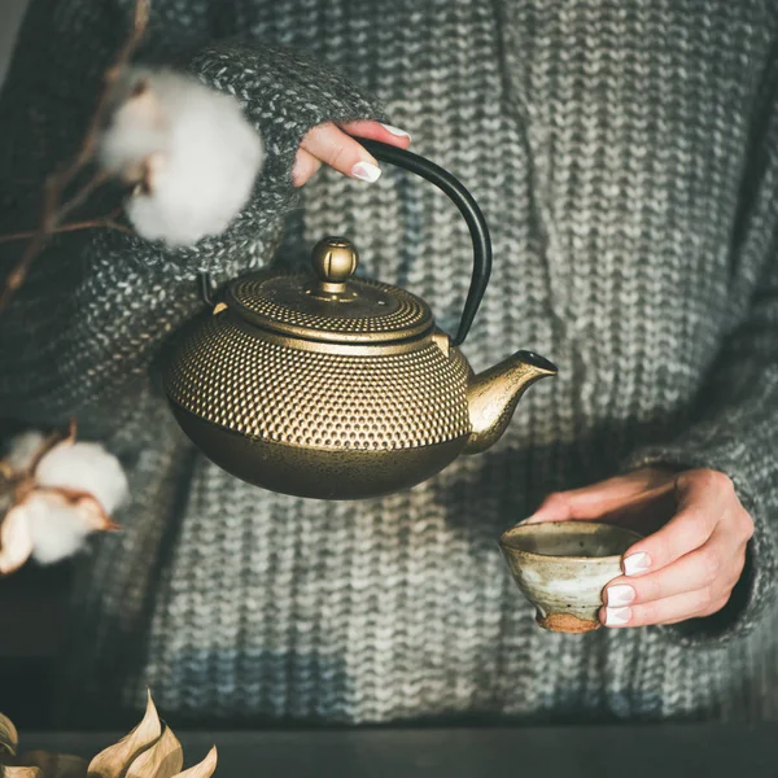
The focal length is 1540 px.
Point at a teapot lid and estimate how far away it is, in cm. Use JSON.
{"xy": [331, 302], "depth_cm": 72.0}
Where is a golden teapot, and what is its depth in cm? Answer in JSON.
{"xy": [342, 374], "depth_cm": 69.4}
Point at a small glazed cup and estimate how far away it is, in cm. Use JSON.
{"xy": [565, 568], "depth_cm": 74.4}
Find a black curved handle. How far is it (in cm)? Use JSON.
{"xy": [463, 208], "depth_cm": 72.8}
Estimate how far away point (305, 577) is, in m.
0.969
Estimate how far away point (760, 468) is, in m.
0.904
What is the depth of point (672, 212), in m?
0.967
